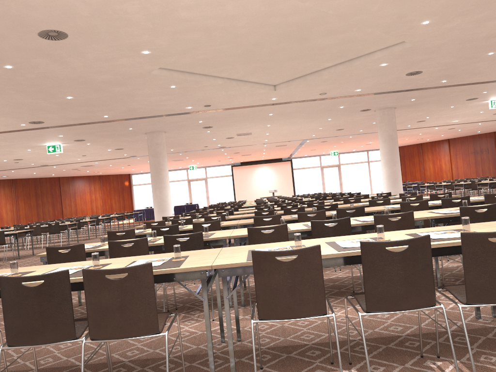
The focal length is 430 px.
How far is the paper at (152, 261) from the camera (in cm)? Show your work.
Edges: (125, 266), (170, 257)
True size ≈ 35.9 cm
Size in pixels = √((170 − 125)² + (266 − 257)²) = 46 px
Distance from the camera = focal length × true size / size in pixels = 430 × 35.9 / 46 = 335.6 cm
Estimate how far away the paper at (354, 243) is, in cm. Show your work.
Edges: (336, 243), (374, 240)
True size ≈ 29.4 cm
Size in pixels = √((374 − 336)² + (243 − 240)²) = 38 px
Distance from the camera = focal length × true size / size in pixels = 430 × 29.4 / 38 = 332.7 cm
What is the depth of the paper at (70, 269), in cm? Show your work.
Edges: (47, 272), (92, 265)
True size ≈ 36.0 cm
Size in pixels = √((92 − 47)² + (272 − 265)²) = 46 px
Distance from the camera = focal length × true size / size in pixels = 430 × 36.0 / 46 = 336.5 cm
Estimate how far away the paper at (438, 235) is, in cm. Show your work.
Edges: (419, 235), (460, 233)
True size ≈ 31.7 cm
Size in pixels = √((460 − 419)² + (235 − 233)²) = 41 px
Distance from the camera = focal length × true size / size in pixels = 430 × 31.7 / 41 = 332.5 cm
